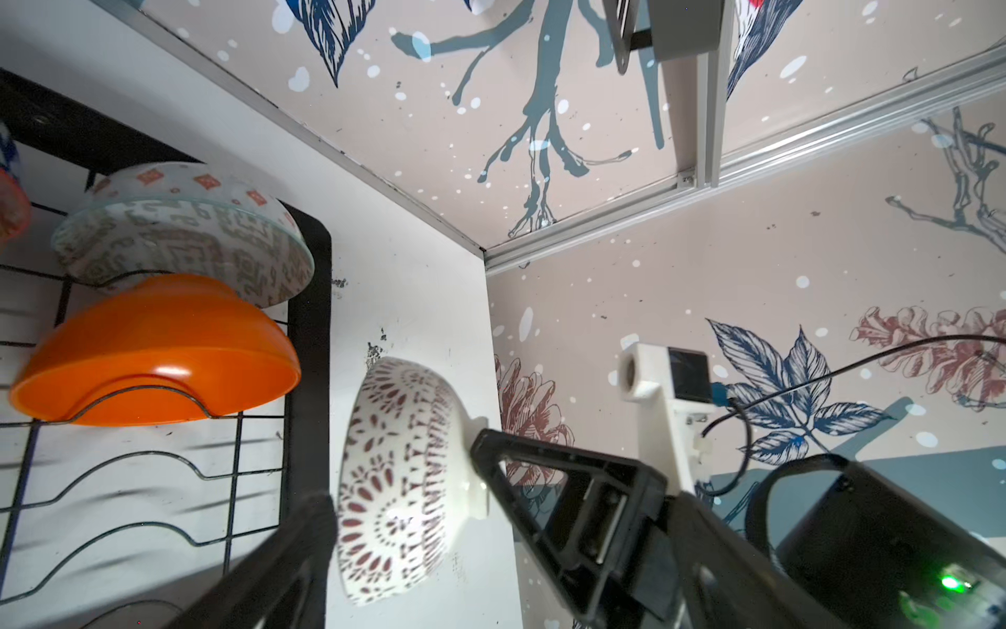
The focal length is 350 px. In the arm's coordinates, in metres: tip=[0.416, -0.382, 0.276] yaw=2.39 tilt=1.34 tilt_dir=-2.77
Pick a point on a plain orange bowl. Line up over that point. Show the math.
Plain orange bowl: at (157, 354)
Going straight down, the gripper lands at: (88, 546)
Error right in the picture ≈ -0.042 m (as if seen from straight overhead; perspective puts the point's pixel right of the landing spot)
Error up in the picture ≈ 0.063 m
Picture right, in the arm's axes = (cos(yaw), sin(yaw)) = (cos(2.39), sin(2.39)) = (-0.731, 0.683)
Picture up, in the arm's axes = (-sin(yaw), cos(yaw)) = (-0.683, -0.731)
Move = error right × picture right + error up × picture up = -0.042 × (-0.731, 0.683) + 0.063 × (-0.683, -0.731) = (-0.012, -0.075) m
New position = tip + move = (0.416, -0.382) + (-0.012, -0.075) = (0.404, -0.457) m
Length of the move = √((-0.012)² + (-0.075)²) = 0.076 m
Already lined up (within 0.02 m)? 0.076 ≥ 0.02, so no
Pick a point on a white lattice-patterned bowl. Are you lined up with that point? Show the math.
White lattice-patterned bowl: at (397, 478)
Going straight down, the gripper lands at: (88, 546)
Error right in the picture ≈ 0.026 m
Error up in the picture ≈ 0.018 m
Picture right, in the arm's axes = (cos(yaw), sin(yaw)) = (cos(2.39), sin(2.39)) = (-0.731, 0.683)
Picture up, in the arm's axes = (-sin(yaw), cos(yaw)) = (-0.683, -0.731)
Move = error right × picture right + error up × picture up = 0.026 × (-0.731, 0.683) + 0.018 × (-0.683, -0.731) = (-0.031, 0.005) m
New position = tip + move = (0.416, -0.382) + (-0.031, 0.005) = (0.385, -0.377) m
Length of the move = √((-0.031)² + 0.005²) = 0.031 m
Lined up (within 0.02 m)? 0.031 ≥ 0.02, so no
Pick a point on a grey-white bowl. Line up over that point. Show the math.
Grey-white bowl: at (185, 240)
Going straight down, the gripper lands at: (88, 546)
Error right in the picture ≈ -0.040 m (as if seen from straight overhead; perspective puts the point's pixel right of the landing spot)
Error up in the picture ≈ 0.169 m
Picture right, in the arm's axes = (cos(yaw), sin(yaw)) = (cos(2.39), sin(2.39)) = (-0.731, 0.683)
Picture up, in the arm's axes = (-sin(yaw), cos(yaw)) = (-0.683, -0.731)
Move = error right × picture right + error up × picture up = -0.040 × (-0.731, 0.683) + 0.169 × (-0.683, -0.731) = (-0.086, -0.151) m
New position = tip + move = (0.416, -0.382) + (-0.086, -0.151) = (0.330, -0.533) m
Length of the move = √((-0.086)² + (-0.151)²) = 0.174 m
Already lined up (within 0.02 m)? 0.174 ≥ 0.02, so no
